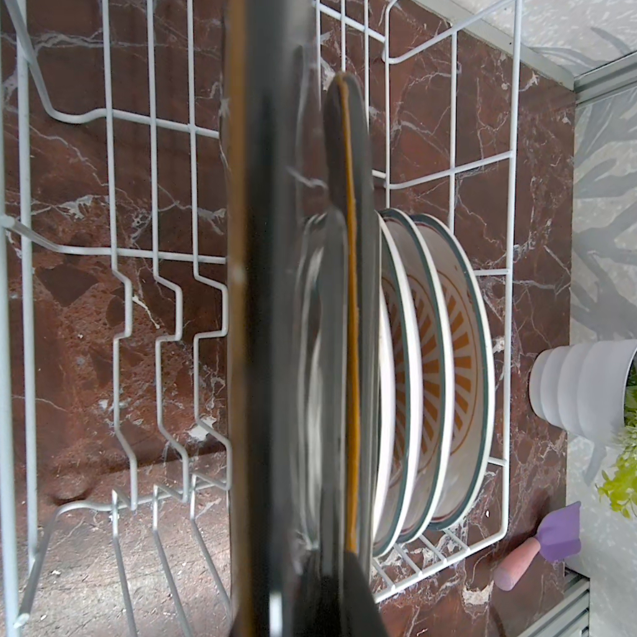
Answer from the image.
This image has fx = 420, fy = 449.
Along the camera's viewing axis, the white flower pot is 50.0cm out.
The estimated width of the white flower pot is 11.0cm.
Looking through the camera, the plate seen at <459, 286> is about 21.0cm away.
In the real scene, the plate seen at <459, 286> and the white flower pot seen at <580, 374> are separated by 38.6cm, point to point.
